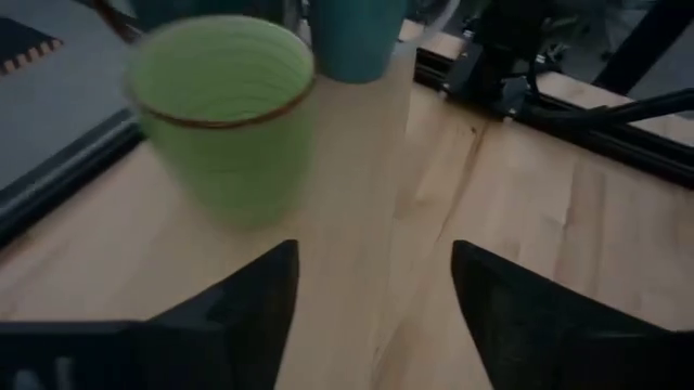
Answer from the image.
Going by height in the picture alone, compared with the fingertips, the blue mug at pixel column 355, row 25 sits higher.
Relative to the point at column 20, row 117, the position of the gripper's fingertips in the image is lower.
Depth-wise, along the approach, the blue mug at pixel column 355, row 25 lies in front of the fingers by 219mm.
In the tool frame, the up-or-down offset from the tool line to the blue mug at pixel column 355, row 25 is 91mm up.
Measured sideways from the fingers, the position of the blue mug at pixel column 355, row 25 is 6mm to the left.
